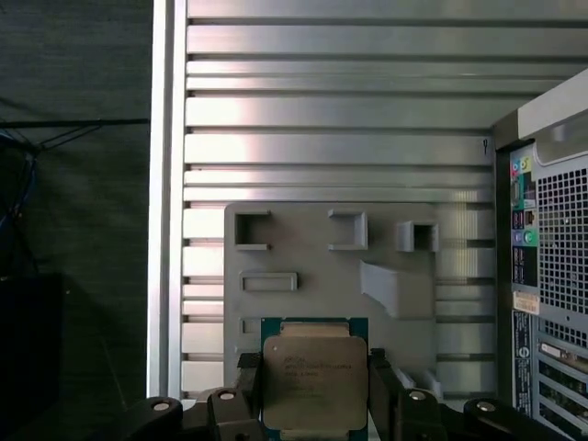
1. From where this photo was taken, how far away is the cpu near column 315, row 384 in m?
0.149 meters.
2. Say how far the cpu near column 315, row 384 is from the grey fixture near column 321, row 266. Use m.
0.229 meters.
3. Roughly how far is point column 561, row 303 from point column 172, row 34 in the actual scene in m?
0.460 meters.
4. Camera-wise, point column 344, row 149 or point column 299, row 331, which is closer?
Point column 299, row 331.
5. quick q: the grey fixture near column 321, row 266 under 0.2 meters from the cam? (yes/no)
No.
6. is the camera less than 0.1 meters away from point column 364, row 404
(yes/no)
No.
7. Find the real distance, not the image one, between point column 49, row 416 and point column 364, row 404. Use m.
1.478 meters.
